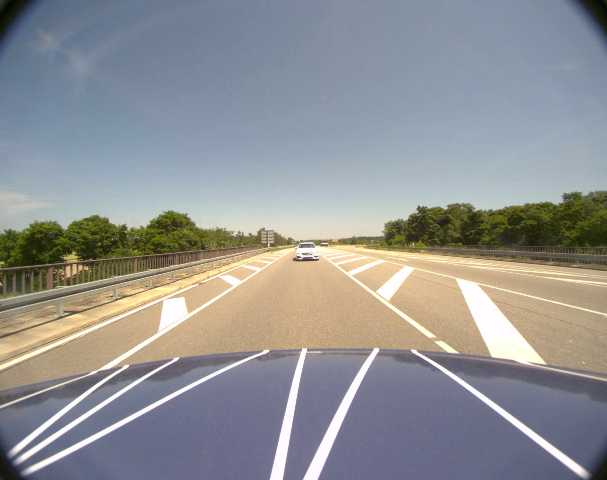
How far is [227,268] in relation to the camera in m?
13.2

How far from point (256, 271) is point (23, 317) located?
29.4ft

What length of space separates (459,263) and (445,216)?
44.6m

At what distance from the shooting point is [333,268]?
12.3 meters

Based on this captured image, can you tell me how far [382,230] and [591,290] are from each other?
71811mm

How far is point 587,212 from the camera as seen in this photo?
30.9 meters

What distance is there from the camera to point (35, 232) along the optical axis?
3304 centimetres

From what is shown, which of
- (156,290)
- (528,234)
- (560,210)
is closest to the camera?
(156,290)

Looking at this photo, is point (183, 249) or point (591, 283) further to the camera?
point (183, 249)

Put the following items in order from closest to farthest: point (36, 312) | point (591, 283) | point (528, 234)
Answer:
point (36, 312), point (591, 283), point (528, 234)

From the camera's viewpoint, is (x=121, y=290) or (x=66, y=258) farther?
(x=66, y=258)

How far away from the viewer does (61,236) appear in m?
35.2

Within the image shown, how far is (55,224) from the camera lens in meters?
35.4

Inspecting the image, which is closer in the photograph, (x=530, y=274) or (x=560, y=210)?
(x=530, y=274)

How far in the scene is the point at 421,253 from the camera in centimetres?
2709

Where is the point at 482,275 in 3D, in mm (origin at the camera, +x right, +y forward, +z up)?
(8055, 9676, -1515)

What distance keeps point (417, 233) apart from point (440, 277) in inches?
1433

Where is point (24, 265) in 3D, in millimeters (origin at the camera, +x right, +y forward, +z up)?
(-46654, 35483, -3846)

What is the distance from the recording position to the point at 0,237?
33867mm

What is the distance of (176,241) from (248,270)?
1097 inches

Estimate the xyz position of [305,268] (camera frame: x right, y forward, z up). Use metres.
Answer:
(0.08, 12.70, -1.57)

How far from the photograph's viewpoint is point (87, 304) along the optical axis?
574 cm

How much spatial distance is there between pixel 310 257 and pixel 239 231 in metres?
29.0
